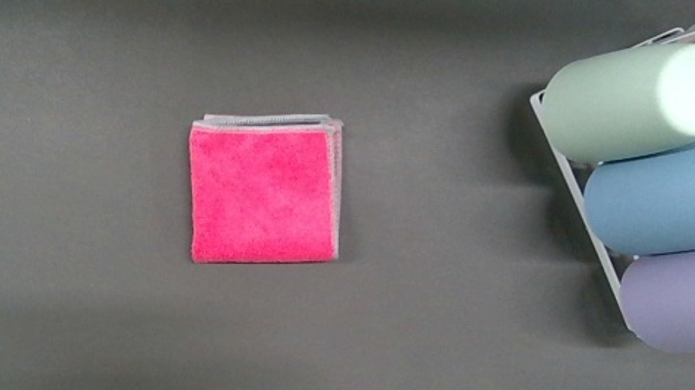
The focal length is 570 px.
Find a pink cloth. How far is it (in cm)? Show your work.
Position in the image: (261, 192)
Edge pixels: (191, 189), (340, 189)
Span in the image = 340 - 191 = 149 px
Real span ~ 12.2 cm
Depth = focal length * real span / span in the image = 570 * 12.2 / 149 = 46.7 cm
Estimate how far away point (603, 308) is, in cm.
48.4
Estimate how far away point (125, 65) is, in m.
0.473
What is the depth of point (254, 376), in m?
0.493
